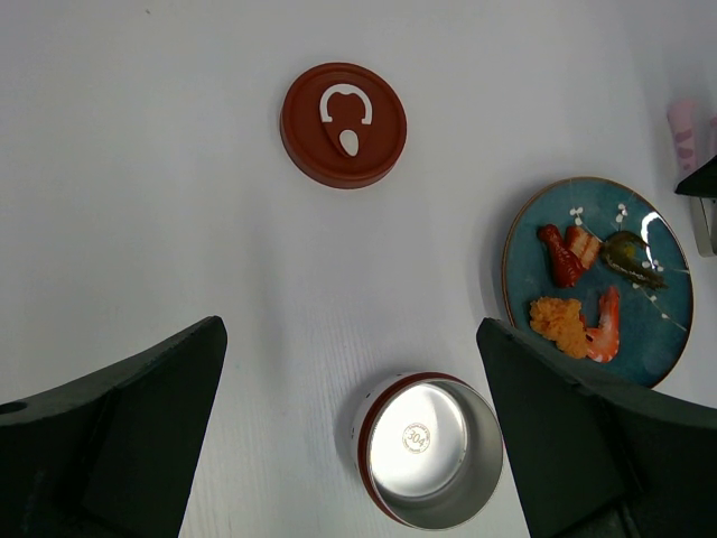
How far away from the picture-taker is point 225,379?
345 millimetres

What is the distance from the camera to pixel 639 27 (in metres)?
0.513

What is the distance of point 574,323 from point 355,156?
24.2 cm

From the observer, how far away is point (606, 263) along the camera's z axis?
435 mm

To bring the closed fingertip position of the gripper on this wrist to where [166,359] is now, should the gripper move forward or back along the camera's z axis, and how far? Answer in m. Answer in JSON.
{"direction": "back", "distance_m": 0.045}

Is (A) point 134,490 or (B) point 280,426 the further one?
(B) point 280,426

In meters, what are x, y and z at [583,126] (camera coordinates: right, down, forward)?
(0.242, -0.160, 0.471)

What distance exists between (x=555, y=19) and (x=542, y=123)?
13.2 cm

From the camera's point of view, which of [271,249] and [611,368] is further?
[611,368]

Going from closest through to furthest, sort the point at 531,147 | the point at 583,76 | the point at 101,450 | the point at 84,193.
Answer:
the point at 101,450 → the point at 84,193 → the point at 531,147 → the point at 583,76

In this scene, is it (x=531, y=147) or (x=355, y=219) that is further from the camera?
(x=531, y=147)

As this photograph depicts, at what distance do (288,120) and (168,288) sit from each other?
0.172 metres

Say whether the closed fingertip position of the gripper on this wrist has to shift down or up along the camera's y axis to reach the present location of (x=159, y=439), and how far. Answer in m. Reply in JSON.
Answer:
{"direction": "down", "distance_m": 0.019}

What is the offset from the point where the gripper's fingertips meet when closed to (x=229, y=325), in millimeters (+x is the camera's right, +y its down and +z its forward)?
(-104, 23, 203)

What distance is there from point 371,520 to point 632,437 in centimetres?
33.9

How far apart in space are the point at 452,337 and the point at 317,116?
0.231 metres

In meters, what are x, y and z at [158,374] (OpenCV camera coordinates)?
(-0.046, 0.023, 0.099)

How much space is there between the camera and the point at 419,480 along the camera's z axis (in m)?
0.369

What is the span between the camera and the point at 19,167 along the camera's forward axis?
0.333 metres

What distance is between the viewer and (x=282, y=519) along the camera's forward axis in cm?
34.0

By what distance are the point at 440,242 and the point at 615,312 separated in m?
0.187

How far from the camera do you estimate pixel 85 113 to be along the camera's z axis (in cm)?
35.1

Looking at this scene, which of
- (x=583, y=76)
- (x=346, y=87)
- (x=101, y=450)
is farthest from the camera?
(x=583, y=76)

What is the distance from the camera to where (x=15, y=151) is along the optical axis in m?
0.334

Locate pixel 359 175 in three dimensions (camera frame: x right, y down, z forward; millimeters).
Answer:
(-1, -85, 383)

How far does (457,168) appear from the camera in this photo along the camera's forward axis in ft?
1.395

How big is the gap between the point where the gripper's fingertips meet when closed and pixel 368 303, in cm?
23.4
